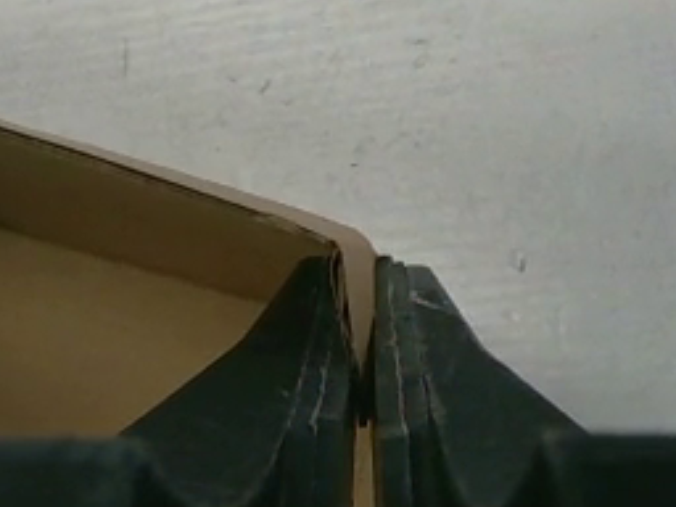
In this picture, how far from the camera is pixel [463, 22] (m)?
0.237 meters
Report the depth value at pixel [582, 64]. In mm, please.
230 millimeters
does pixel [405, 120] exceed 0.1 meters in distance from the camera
Yep
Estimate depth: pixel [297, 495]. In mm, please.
73 millimeters
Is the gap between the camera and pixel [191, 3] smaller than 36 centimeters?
Yep
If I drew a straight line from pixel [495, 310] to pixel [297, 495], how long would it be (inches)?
6.1 inches
